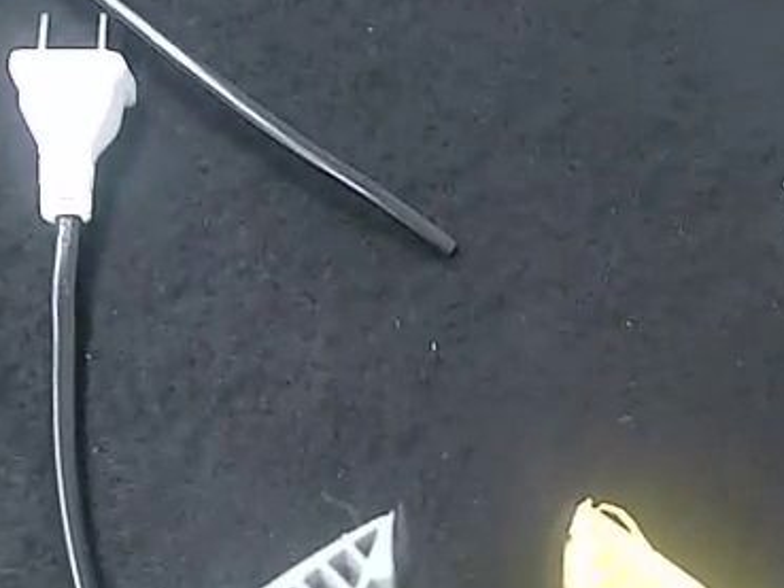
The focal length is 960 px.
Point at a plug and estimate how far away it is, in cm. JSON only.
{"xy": [79, 90], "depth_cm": 21.4}
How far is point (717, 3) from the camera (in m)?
0.268
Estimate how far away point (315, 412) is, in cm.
19.7
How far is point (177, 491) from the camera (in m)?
0.186
